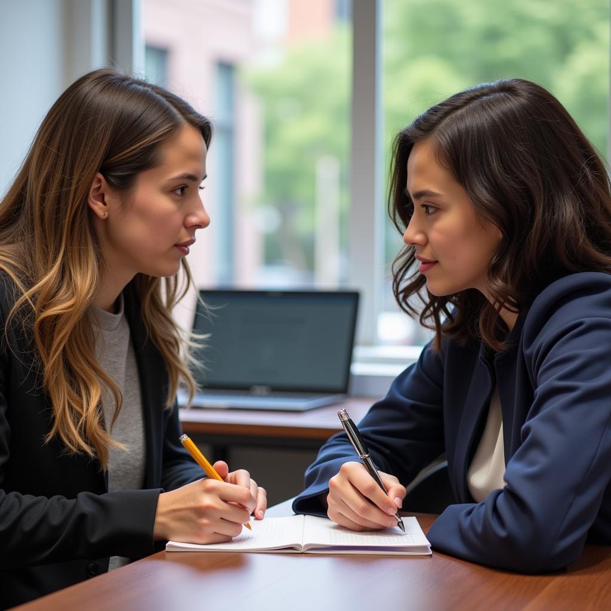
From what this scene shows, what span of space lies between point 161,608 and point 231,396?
161cm

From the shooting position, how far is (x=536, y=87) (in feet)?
4.20

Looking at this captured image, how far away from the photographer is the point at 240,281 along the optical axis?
20562mm

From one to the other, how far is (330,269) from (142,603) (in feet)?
65.1

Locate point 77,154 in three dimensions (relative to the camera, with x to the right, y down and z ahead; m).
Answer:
(-0.39, -0.26, 1.40)

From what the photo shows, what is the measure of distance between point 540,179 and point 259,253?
20.8m

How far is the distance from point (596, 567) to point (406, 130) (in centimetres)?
73

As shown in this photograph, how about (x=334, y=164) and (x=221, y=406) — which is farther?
(x=334, y=164)

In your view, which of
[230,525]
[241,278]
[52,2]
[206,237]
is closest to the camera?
[230,525]

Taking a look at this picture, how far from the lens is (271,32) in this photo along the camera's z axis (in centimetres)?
2277

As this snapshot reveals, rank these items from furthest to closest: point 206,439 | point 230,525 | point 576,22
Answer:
point 576,22
point 206,439
point 230,525

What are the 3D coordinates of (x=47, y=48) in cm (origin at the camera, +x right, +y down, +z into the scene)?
(-85, -85, 274)

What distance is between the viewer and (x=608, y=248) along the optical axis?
50.3 inches

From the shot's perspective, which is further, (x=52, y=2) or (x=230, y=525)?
(x=52, y=2)

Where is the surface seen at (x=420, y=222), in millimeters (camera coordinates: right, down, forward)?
(182, -132, 1317)

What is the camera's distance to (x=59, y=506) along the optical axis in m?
1.18

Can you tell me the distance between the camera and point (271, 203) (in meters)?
22.4

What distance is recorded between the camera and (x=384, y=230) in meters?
2.93

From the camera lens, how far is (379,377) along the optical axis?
8.30 feet

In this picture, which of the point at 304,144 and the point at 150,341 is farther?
the point at 304,144

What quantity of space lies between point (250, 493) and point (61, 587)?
0.44m

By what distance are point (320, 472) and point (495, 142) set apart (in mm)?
582

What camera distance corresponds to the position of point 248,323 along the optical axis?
2576 millimetres
